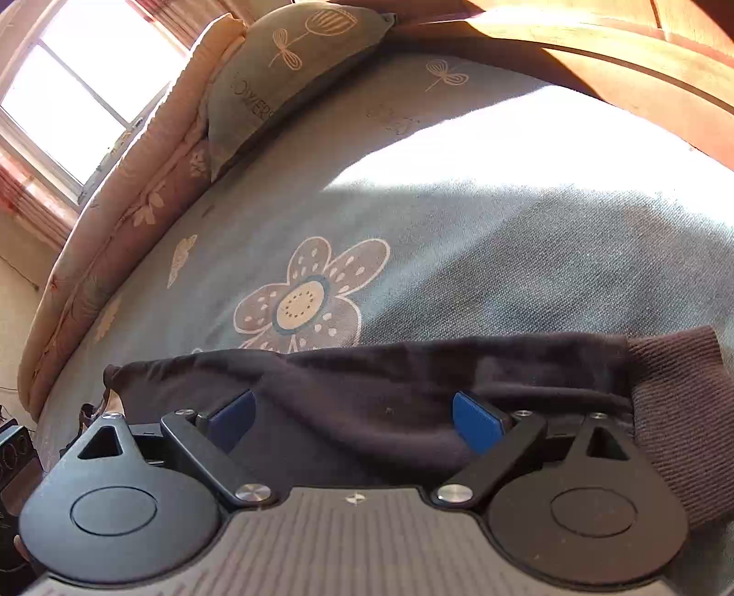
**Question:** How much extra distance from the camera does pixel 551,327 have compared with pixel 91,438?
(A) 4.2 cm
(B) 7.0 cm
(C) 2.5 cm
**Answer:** B

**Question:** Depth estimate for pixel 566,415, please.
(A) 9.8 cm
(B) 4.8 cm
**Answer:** A

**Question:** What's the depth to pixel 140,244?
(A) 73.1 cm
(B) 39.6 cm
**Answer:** A

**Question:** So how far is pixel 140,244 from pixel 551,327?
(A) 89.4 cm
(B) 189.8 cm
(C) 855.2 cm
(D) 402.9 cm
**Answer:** A

